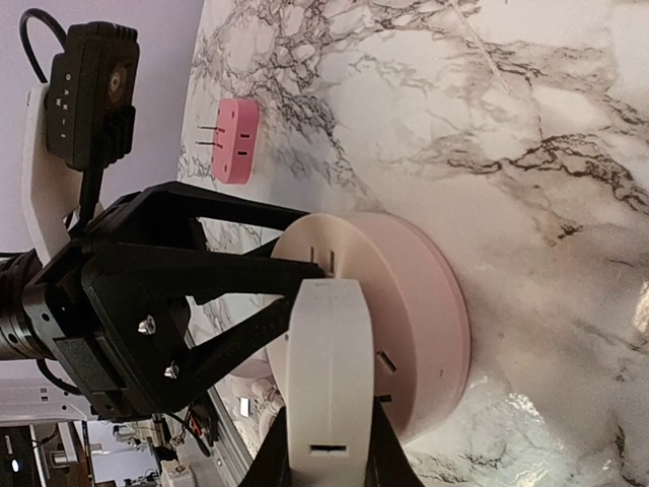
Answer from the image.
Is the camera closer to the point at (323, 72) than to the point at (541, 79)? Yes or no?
no
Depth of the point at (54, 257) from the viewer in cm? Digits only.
10.9
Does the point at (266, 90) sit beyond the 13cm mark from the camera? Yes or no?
yes
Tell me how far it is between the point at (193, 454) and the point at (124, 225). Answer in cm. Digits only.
61.6
